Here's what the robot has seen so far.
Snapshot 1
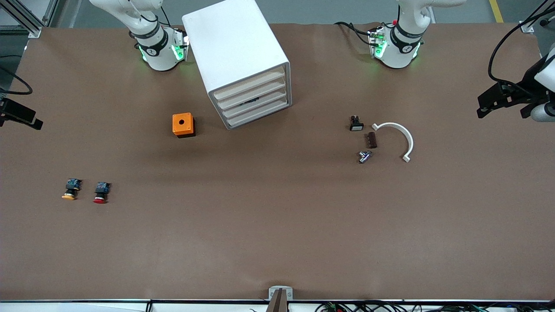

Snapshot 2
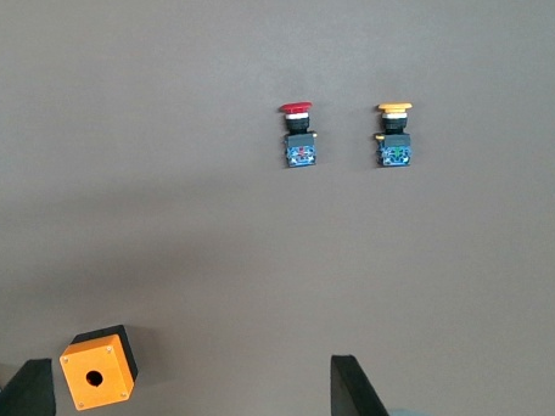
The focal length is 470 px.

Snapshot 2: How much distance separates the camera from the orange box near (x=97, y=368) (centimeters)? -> Its depth is about 59.2 cm.
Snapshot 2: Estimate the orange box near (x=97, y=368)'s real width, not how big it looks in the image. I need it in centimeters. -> Looks like 8.8 cm.
